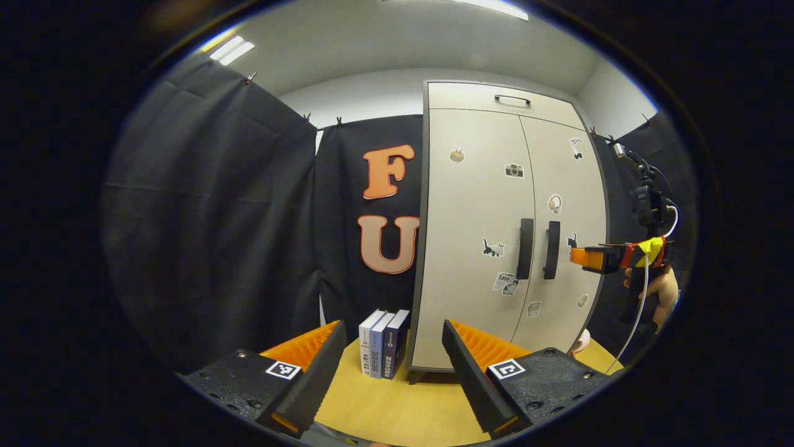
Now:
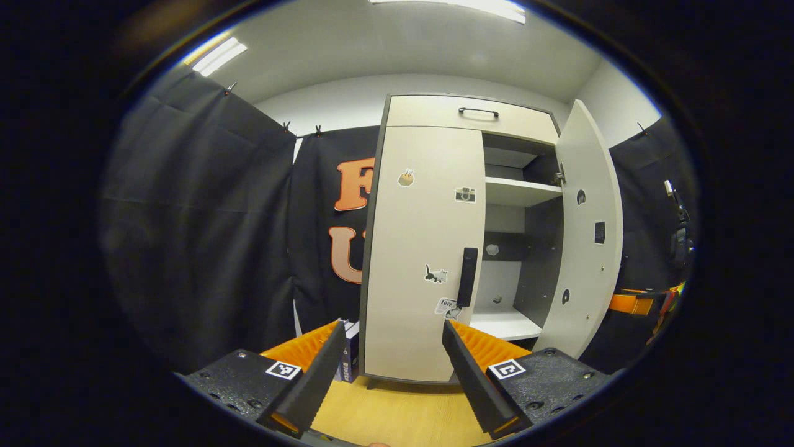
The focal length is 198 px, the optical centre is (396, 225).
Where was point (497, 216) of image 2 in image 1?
hidden
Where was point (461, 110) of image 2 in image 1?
[497, 97]
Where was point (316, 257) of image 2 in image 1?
[343, 249]
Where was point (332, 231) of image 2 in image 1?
[361, 220]
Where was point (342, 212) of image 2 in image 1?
[372, 200]
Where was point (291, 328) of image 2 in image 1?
[316, 324]
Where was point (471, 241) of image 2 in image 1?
[525, 213]
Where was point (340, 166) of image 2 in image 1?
[366, 155]
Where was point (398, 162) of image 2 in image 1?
[447, 140]
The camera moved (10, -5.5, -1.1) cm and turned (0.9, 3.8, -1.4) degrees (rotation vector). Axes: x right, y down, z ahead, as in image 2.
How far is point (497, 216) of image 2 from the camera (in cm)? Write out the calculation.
In image 1: hidden, so can't triangulate
Depth: about 69.4 cm
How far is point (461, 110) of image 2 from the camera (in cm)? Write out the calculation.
In image 1: (497, 97)
Lens distortion: too large to triangulate
Depth: about 45.2 cm
